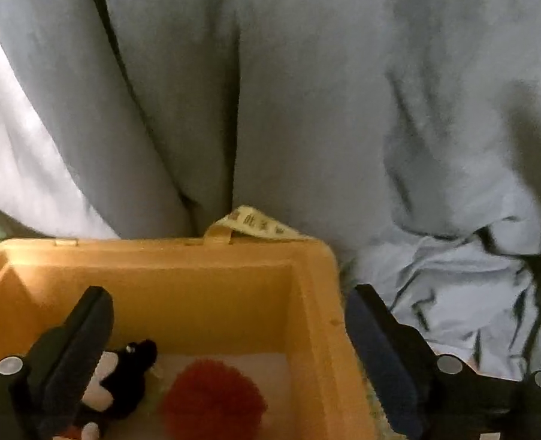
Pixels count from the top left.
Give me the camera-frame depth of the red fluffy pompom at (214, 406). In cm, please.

23.8

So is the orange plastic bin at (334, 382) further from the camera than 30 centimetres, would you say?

no

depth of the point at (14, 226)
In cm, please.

33.2

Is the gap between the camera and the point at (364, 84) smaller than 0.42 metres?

yes

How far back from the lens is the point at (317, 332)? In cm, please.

23.0

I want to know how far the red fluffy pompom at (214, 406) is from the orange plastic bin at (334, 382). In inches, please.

3.9

